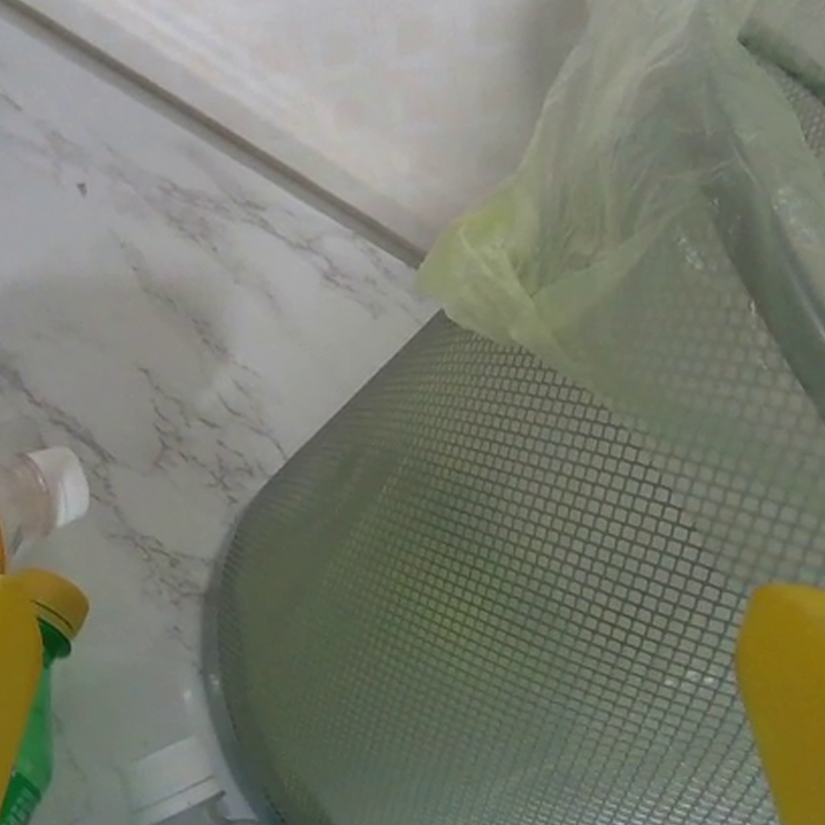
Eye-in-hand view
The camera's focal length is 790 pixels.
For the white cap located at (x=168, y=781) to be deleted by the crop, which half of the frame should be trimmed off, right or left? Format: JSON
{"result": "left"}
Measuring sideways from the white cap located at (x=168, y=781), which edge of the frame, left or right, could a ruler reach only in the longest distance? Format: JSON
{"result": "right"}
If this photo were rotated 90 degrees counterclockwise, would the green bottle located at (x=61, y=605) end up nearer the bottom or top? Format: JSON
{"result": "bottom"}
